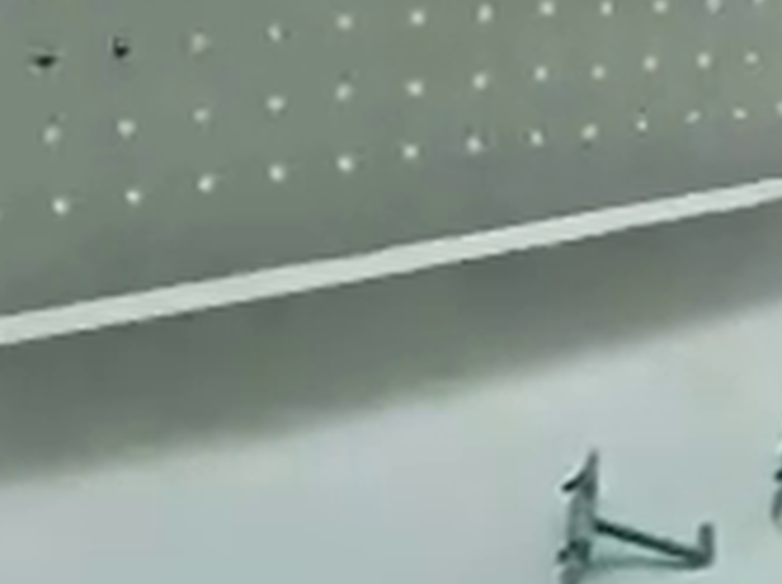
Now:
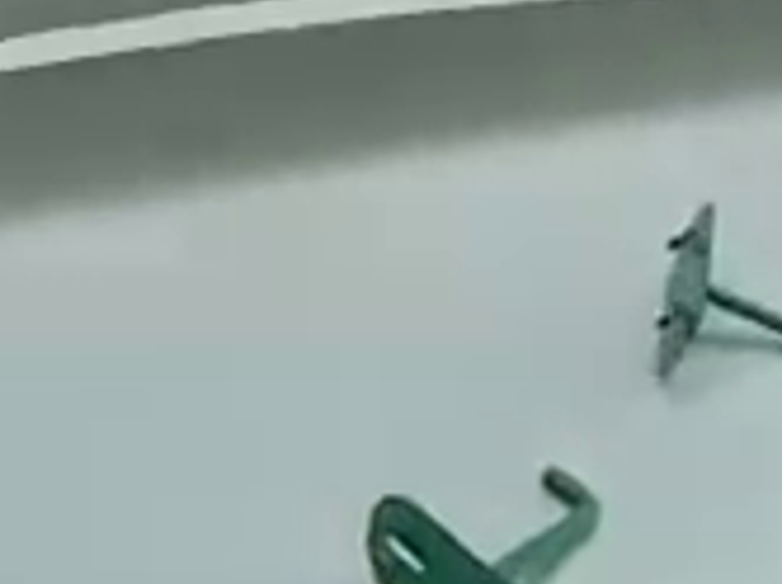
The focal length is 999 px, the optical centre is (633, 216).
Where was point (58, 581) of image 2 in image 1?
out of view
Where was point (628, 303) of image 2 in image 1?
[531, 542]
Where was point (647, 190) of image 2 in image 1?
[541, 444]
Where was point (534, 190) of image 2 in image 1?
[453, 443]
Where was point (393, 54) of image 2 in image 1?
[322, 323]
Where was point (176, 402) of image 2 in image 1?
out of view
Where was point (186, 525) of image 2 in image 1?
out of view
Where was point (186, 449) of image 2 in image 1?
out of view
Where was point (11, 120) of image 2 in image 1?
out of view
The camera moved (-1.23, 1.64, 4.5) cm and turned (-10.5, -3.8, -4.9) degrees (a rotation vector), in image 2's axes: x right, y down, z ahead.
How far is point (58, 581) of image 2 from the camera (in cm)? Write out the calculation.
In image 1: out of view, so can't triangulate
Estimated depth ≈ 15.0 cm
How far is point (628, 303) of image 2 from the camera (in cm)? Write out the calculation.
In image 1: (531, 542)
Lens distortion: too large to triangulate
Estimated depth ≈ 23.3 cm
